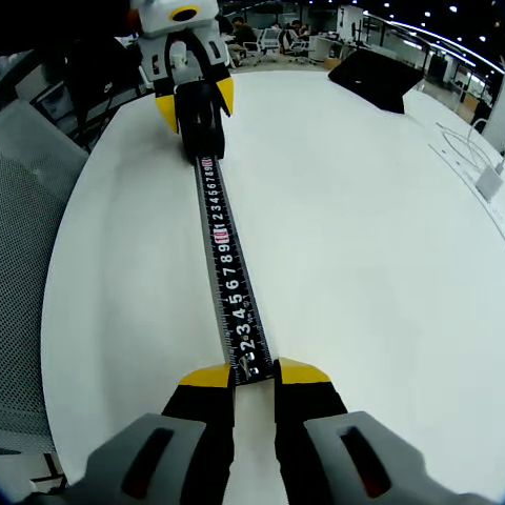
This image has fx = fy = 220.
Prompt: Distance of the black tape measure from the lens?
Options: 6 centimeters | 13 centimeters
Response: 13 centimeters

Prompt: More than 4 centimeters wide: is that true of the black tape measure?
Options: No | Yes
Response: No

